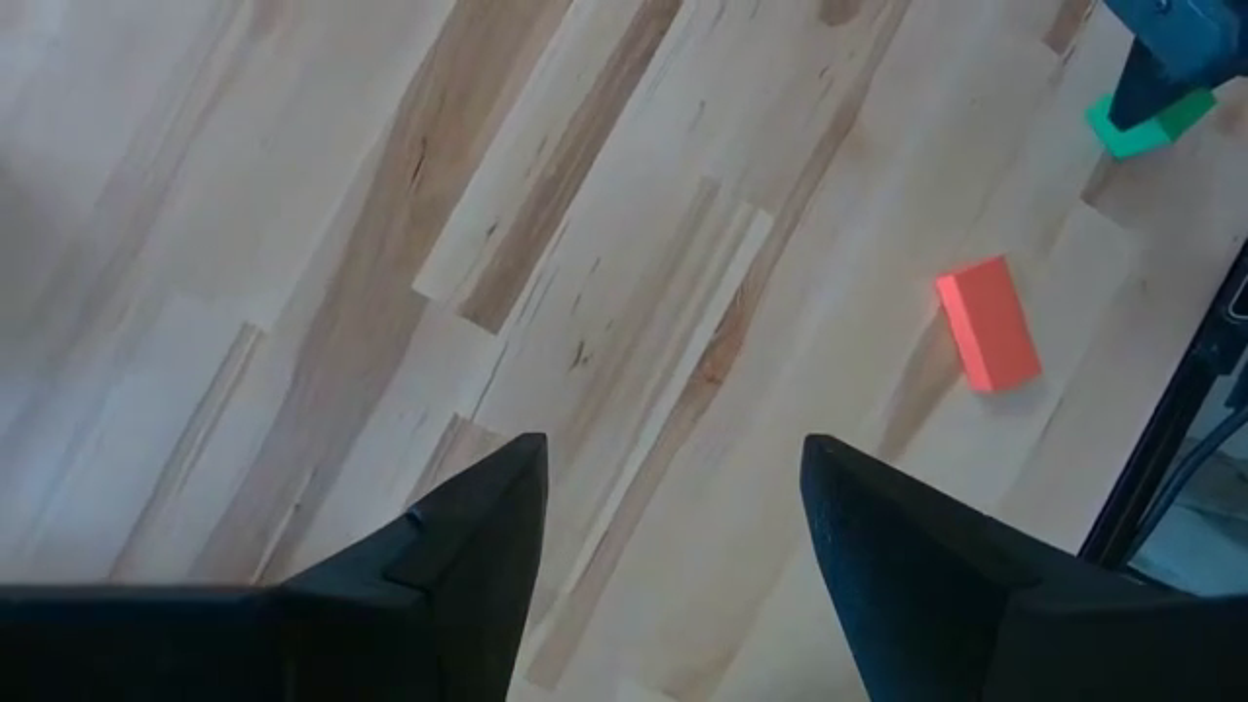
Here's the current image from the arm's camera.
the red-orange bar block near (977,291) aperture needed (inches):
1.3
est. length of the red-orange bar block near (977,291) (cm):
6.4
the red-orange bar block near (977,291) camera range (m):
0.301
